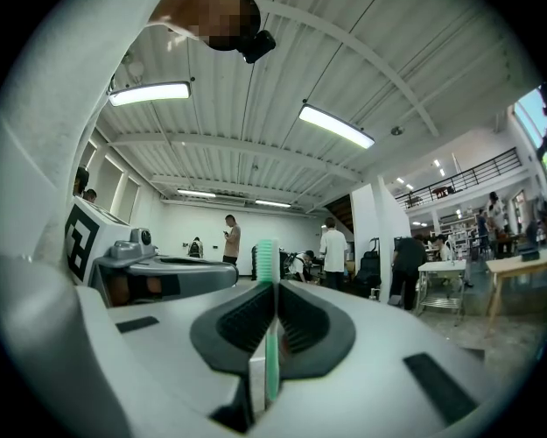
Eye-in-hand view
1. camera to the point at column 275, row 193 distance pls
Answer in meters. A rough figure will do.
I'd estimate 2.9 m.
2. camera to the point at column 368, row 289 distance pls
Answer in meters. A rough figure will do.
I'd estimate 1.9 m.
3. camera to the point at column 315, row 200 distance pls
Answer in meters. A rough figure will do.
I'd estimate 3.1 m.
4. camera to the point at column 161, row 238 distance pls
Answer in meters. A rough figure will do.
I'd estimate 3.5 m.
5. camera to the point at column 362, row 115 distance pls
Answer in meters. A rough figure will do.
I'd estimate 1.1 m.
6. camera to the point at column 280, row 202 distance pls
Answer in meters. A rough figure will do.
I'd estimate 3.3 m.
7. Does the point at column 373, row 171 lie beyond 0.9 m of the camera?
Yes
8. Please determine how far apart the point at column 280, row 202 and the point at column 368, row 289 are. Answer in meters. A rough figure will do.
~2.6 m
